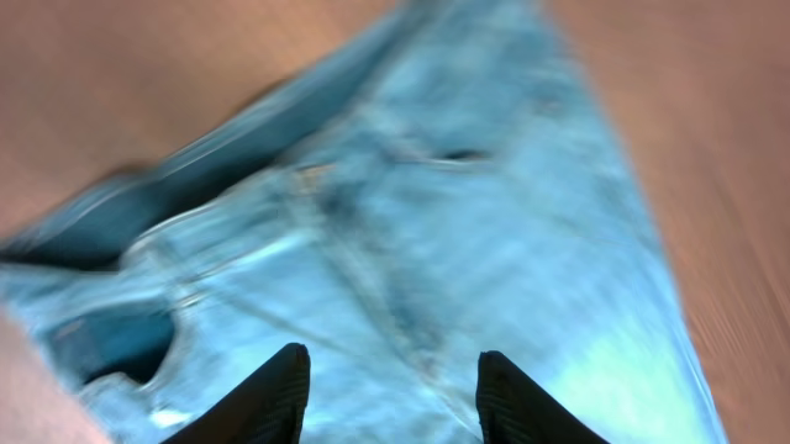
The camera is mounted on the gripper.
The approach depth from the fingertips to the jeans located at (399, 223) is about 193 mm.
